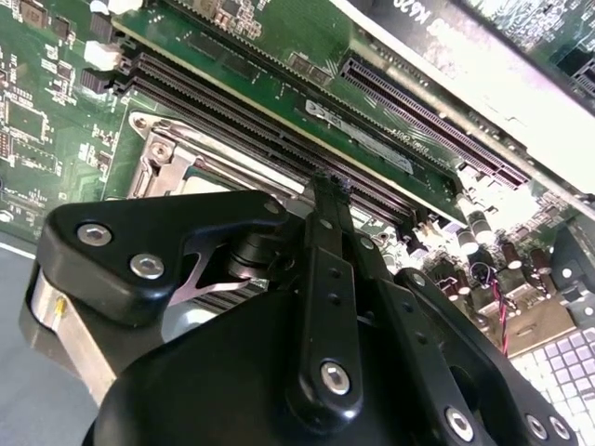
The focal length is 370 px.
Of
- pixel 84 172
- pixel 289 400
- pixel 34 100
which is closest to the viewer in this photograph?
pixel 289 400

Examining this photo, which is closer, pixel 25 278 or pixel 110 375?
pixel 110 375

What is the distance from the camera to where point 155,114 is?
152 millimetres

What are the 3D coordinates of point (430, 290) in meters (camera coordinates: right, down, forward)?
(0.042, 0.021, 0.114)

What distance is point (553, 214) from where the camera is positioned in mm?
169

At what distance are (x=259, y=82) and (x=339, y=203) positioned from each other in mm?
51

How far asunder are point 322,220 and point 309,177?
0.046 meters

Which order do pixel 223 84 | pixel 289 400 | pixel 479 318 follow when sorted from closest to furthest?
pixel 289 400 < pixel 223 84 < pixel 479 318

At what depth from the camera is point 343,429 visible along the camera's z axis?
6.1cm

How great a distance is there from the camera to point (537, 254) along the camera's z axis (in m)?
0.182

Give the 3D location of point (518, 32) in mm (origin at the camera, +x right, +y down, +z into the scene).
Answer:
(73, -62, 119)

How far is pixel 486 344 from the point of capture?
9.7 centimetres

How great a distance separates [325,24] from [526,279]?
0.502 ft

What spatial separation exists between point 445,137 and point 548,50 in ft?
0.136

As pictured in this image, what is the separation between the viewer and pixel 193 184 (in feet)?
0.546

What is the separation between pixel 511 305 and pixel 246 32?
18.2 centimetres

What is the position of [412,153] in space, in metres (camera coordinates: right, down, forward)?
(0.048, -0.028, 0.152)

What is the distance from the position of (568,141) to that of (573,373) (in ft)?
0.464

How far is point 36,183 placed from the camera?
185mm

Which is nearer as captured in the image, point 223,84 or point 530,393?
point 530,393

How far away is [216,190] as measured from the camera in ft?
0.547

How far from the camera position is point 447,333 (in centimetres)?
10.0
